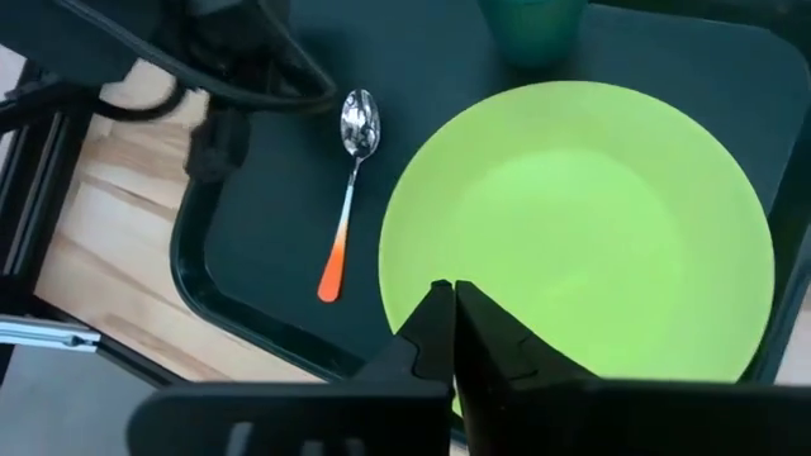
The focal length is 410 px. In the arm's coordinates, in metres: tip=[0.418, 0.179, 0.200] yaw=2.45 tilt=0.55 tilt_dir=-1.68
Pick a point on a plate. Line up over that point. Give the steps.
Plate: at (573, 202)
Going straight down, the gripper lands at: (507, 278)
Offset right in the picture ≈ 0.047 m
Offset up in the picture ≈ 0.055 m
Picture right, in the arm's axes = (cos(yaw), sin(yaw)) = (cos(2.45), sin(2.45)) = (-0.770, 0.638)
Picture up, in the arm's axes = (-sin(yaw), cos(yaw)) = (-0.638, -0.770)
Move = offset right · picture right + offset up · picture up = 0.047 · (-0.770, 0.638) + 0.055 · (-0.638, -0.770) = (-0.071, -0.012) m
New position = tip + move = (0.418, 0.179) + (-0.071, -0.012) = (0.347, 0.167) m
Length of the move = √((-0.071)² + (-0.012)²) = 0.072 m
Lined up before the move (within 0.02 m)? 0.072 ≥ 0.02, so no
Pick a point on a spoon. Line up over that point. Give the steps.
Spoon: at (359, 112)
Going straight down, the gripper lands at: (507, 278)
Offset right in the picture ≈ -0.110 m
Offset up in the picture ≈ 0.131 m
Picture right, in the arm's axes = (cos(yaw), sin(yaw)) = (cos(2.45), sin(2.45)) = (-0.770, 0.638)
Picture up, in the arm's axes = (-sin(yaw), cos(yaw)) = (-0.638, -0.770)
Move = offset right · picture right + offset up · picture up = -0.110 · (-0.770, 0.638) + 0.131 · (-0.638, -0.770) = (0.001, -0.171) m
New position = tip + move = (0.418, 0.179) + (0.001, -0.171) = (0.419, 0.008) m
Length of the move = √(0.001² + (-0.171)²) = 0.171 m
Lined up before the move (within 0.02 m)? 0.171 ≥ 0.02, so no
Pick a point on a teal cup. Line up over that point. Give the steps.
Teal cup: at (534, 25)
Going straight down, the gripper lands at: (507, 278)
Offset right in the picture ≈ 0.024 m
Offset up in the picture ≈ 0.165 m
Picture right, in the arm's axes = (cos(yaw), sin(yaw)) = (cos(2.45), sin(2.45)) = (-0.770, 0.638)
Picture up, in the arm's axes = (-sin(yaw), cos(yaw)) = (-0.638, -0.770)
Move = offset right · picture right + offset up · picture up = 0.024 · (-0.770, 0.638) + 0.165 · (-0.638, -0.770) = (-0.124, -0.112) m
New position = tip + move = (0.418, 0.179) + (-0.124, -0.112) = (0.294, 0.067) m
Length of the move = √((-0.124)² + (-0.112)²) = 0.167 m
Lined up before the move (within 0.02 m)? 0.167 ≥ 0.02, so no
